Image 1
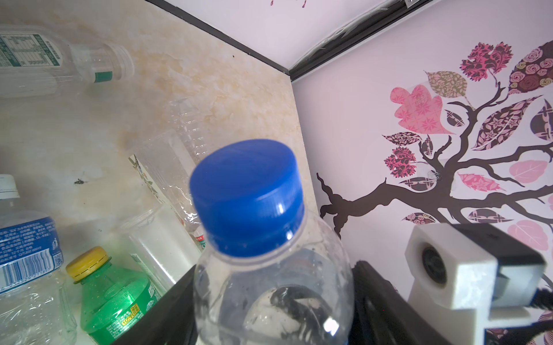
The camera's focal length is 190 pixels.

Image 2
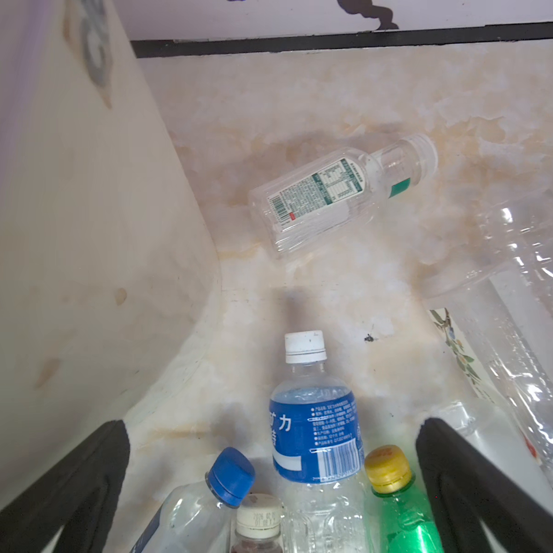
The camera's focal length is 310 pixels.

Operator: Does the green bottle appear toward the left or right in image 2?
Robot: right
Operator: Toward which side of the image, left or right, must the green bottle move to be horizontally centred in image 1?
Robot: right
